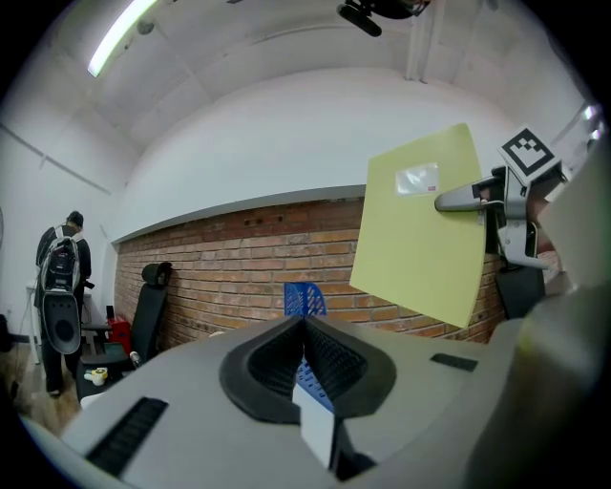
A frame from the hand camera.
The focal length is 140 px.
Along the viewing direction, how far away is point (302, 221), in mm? around 688 mm
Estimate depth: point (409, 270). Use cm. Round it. around 21 cm
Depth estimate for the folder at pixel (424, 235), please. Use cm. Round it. around 19 cm
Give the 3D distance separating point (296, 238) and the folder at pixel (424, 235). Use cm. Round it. around 53 cm
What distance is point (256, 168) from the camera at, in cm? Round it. around 63 cm
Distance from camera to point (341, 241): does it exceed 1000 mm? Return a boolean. false
